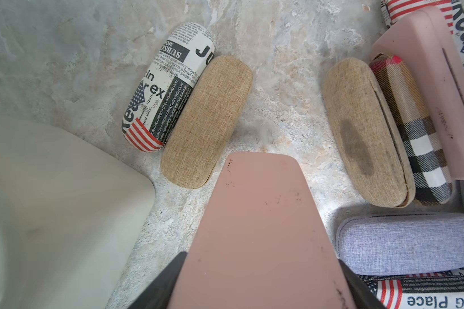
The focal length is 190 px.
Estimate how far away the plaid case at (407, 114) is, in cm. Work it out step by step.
Physical size ≈ 15.2 cm
Edges: (388, 56), (438, 203)
Apparent size = √((438 - 388)² + (203 - 56)²) = 155 px
Depth = focal length · physical size / apparent size = 190 · 15.2 / 155 = 18.6 cm
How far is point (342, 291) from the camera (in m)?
0.07
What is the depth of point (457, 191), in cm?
23.8
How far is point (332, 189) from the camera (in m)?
0.25
